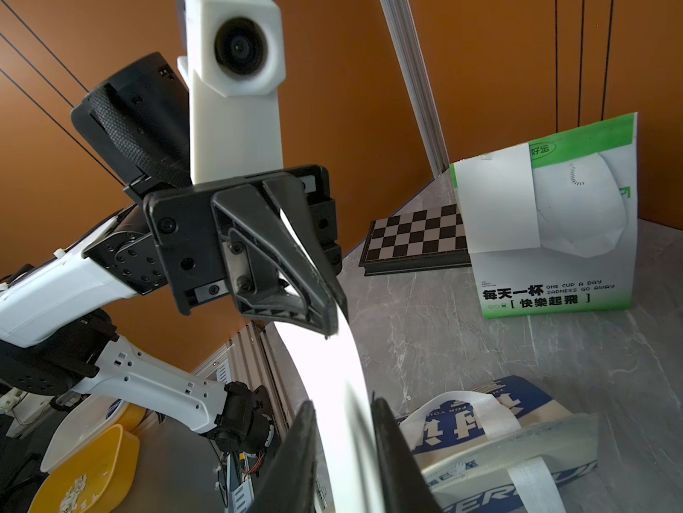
1. Tell me the distance from the camera to the receipt at pixel <320, 355>.
approximately 0.125 m
2. which one is more distant the surface at <90, 154> or the surface at <664, 413>
the surface at <90, 154>
3. Let me know the depth of the surface at <383, 435>.
approximately 0.077 m
4. Which sits further from the lens, the surface at <323, 313> or the surface at <62, 309>?
the surface at <62, 309>
